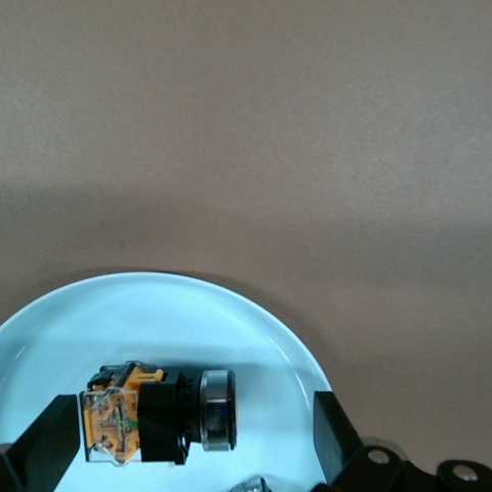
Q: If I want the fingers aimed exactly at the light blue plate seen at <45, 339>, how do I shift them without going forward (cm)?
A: Left by 7.7 centimetres, up by 1.6 centimetres
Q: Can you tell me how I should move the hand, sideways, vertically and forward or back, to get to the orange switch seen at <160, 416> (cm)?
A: Left by 1.7 centimetres, down by 0.9 centimetres, forward by 0.4 centimetres
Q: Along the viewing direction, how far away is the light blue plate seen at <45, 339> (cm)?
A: 19.4 centimetres
